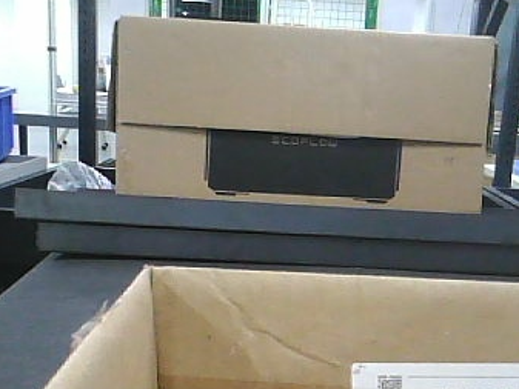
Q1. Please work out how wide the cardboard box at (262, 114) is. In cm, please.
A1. 21.9 centimeters

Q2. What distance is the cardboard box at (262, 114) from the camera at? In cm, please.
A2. 95.2 centimeters

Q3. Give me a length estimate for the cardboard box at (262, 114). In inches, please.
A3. 19.0 inches

